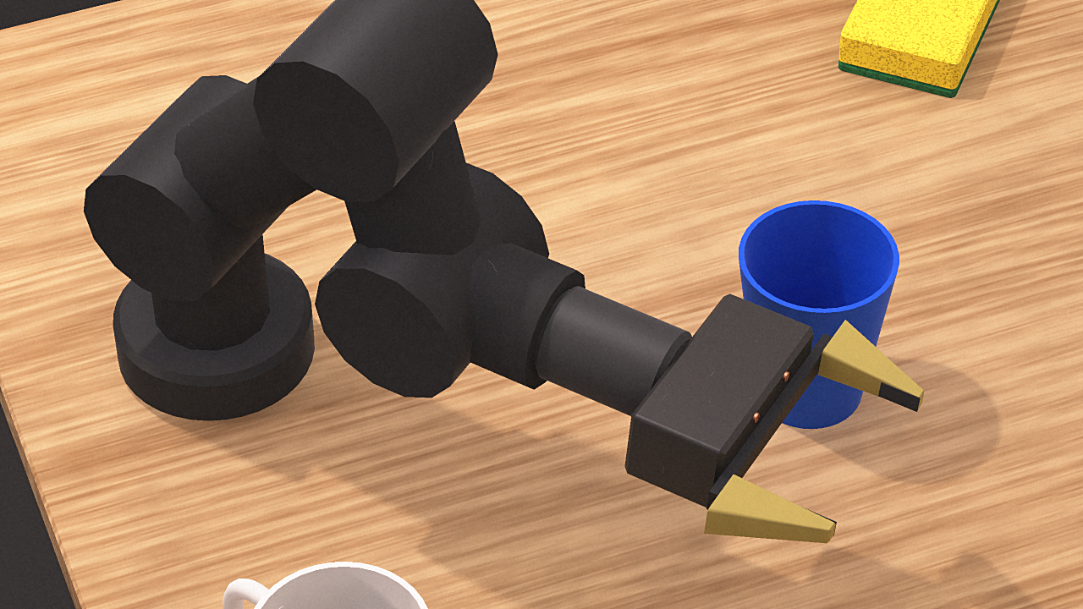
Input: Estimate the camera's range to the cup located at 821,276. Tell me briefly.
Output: Roughly 1.70 metres.
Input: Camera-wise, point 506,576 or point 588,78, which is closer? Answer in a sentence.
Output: Pretty sure it's point 506,576.
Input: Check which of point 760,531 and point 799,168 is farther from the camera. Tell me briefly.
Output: Point 799,168.
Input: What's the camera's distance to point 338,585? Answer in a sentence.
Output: Its depth is about 1.51 metres.
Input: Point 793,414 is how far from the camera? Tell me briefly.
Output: 1.69 metres.
